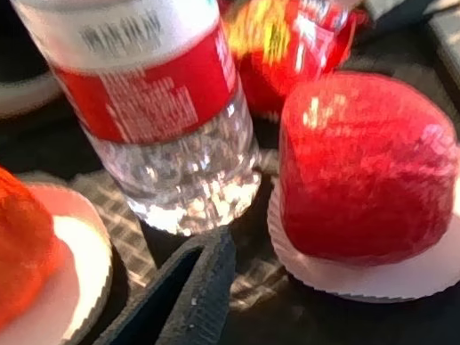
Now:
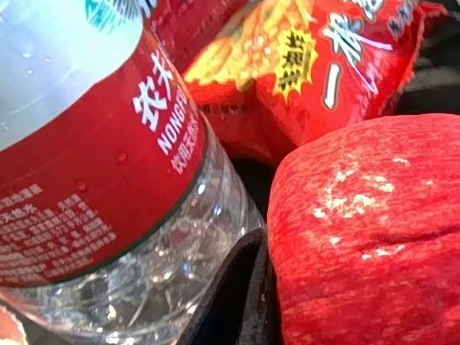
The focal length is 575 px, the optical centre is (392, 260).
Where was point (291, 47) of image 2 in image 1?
[273, 32]
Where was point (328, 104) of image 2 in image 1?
[297, 69]
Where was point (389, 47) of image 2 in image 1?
[332, 38]
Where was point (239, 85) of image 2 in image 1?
[240, 54]
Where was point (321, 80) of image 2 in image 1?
[292, 54]
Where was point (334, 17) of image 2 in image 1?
[299, 15]
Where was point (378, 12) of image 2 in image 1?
[326, 15]
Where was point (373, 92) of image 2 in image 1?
[323, 64]
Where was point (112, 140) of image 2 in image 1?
[206, 63]
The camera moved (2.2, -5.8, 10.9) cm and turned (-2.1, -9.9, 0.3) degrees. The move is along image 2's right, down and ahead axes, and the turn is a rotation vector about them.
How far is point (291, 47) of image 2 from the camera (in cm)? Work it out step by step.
Same point in image 1: (273, 32)
Lens distortion: small
Corrected for the turn = (273, 32) rotated by (2.1, 9.9, -0.3) degrees = (372, 13)
Parallax in x = 372 - 291 = 81 px
Pixels from centre = 372 - 392 = -20 px
Depth = (focal length * move right - pixels from centre * move ahead) / parallax = (575 * 2.2 - (-20) * 10.9) / 81 = (1265 - (-218)) / 81 = 1483 / 81 = 18.3 cm
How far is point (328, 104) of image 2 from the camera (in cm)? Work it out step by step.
Same point in image 1: (297, 69)
Lens distortion: small
Corrected for the turn = (297, 69) rotated by (2.1, 9.9, -0.3) degrees = (396, 48)
Parallax in x = 396 - 328 = 68 px
Pixels from centre = 396 - 392 = 4 px
Depth = (focal length * move right - pixels from centre * move ahead) / parallax = (575 * 2.2 - 4 * 10.9) / 68 = (1265 - 43.6) / 68 = 1221.4 / 68 = 18.0 cm
